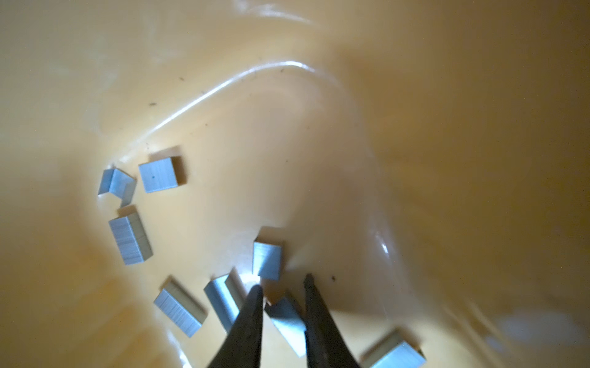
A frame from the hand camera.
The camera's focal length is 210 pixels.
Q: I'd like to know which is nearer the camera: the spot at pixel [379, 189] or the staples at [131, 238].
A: the spot at pixel [379, 189]
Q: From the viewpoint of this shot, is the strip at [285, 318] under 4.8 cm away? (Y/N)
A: N
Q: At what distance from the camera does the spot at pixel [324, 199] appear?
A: 8.5 cm
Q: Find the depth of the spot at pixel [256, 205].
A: 9.1 cm
